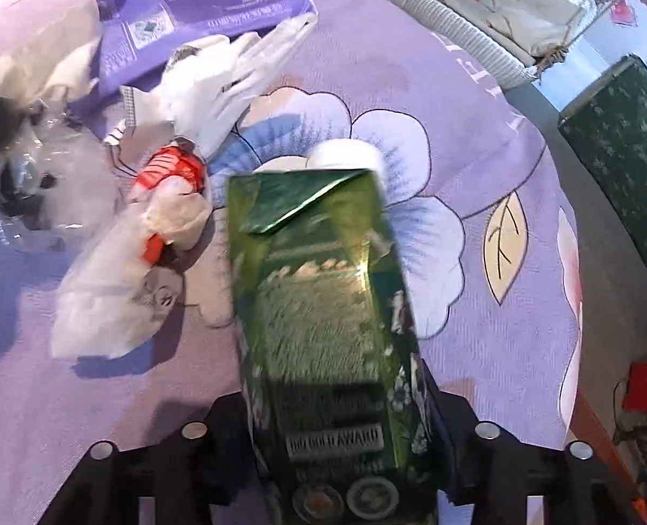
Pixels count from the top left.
Q1. What's the z-distance of the spot at column 411, row 476 from the camera? In inches, please.
A1. about 2.9 inches

Q2. Tell me the distance from the camera to the spot at column 293, row 90. In inches, please.
A2. about 6.6 inches

Q3. Estimate how far from the lens the green carton at column 336, row 369 is. In inches, please.
A3. about 3.3 inches

Q4. Check whether the spot at column 223, row 367 lies at a greater depth than the spot at column 472, row 307. (yes/no)
A4. no

Q5. Does the spot at column 414, row 429 appear deeper in the image than the spot at column 193, row 496? (yes/no)
A5. yes

Q6. Estimate the camera's range to the spot at column 69, row 386. In inches, please.
A6. about 3.9 inches

